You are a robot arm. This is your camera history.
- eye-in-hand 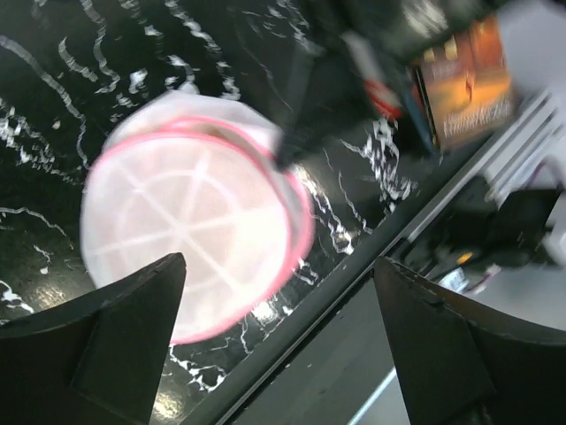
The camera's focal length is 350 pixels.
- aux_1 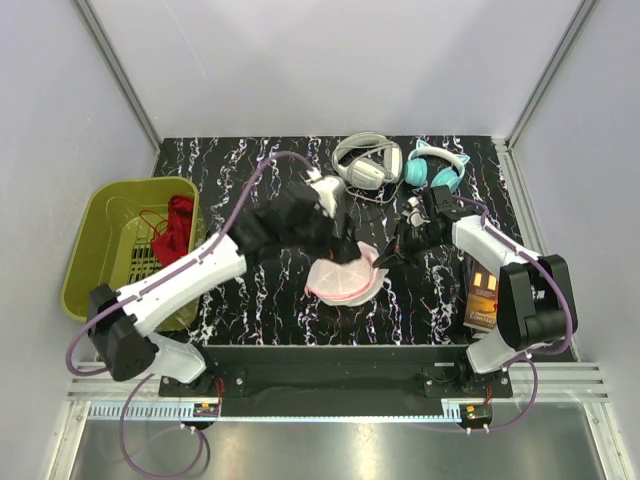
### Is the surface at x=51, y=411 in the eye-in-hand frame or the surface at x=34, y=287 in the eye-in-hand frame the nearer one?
The nearer one is the surface at x=51, y=411 in the eye-in-hand frame.

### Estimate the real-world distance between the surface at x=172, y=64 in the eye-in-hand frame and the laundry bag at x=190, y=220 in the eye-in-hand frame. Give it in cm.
Best guess: 17.0 cm.

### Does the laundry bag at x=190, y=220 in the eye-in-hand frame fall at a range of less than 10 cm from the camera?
no

